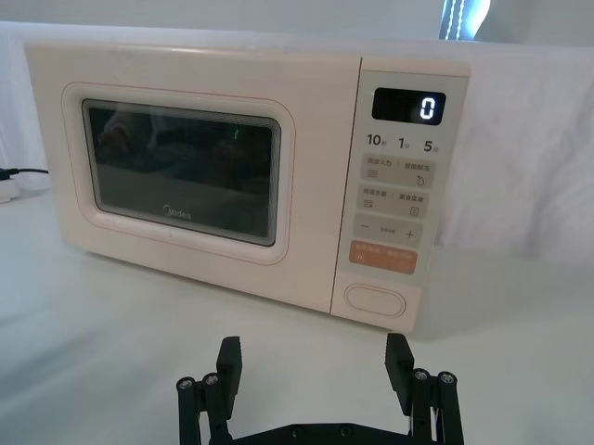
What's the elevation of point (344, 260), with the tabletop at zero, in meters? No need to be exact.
0.08 metres.
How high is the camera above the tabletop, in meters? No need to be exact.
0.23 metres.
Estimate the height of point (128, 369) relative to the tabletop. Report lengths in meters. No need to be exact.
0.00 metres.
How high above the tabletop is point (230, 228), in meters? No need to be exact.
0.08 metres.
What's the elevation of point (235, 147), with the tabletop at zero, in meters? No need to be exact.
0.17 metres.
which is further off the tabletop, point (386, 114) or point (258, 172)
Point (386, 114).
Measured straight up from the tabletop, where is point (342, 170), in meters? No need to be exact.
0.16 metres.
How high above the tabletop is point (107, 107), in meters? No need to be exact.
0.19 metres.
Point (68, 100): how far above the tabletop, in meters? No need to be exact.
0.20 metres.
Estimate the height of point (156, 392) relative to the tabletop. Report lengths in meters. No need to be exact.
0.00 metres.
